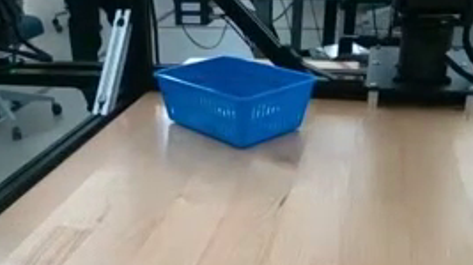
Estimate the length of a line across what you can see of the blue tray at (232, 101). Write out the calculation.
Actual span ≈ 16.9 cm
Edge pixels: (156, 81), (303, 118)
Span in pixels = √((303 - 156)² + (118 - 81)²) = 152 px
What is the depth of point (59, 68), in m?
0.852
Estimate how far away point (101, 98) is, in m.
0.718
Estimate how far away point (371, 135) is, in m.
0.603
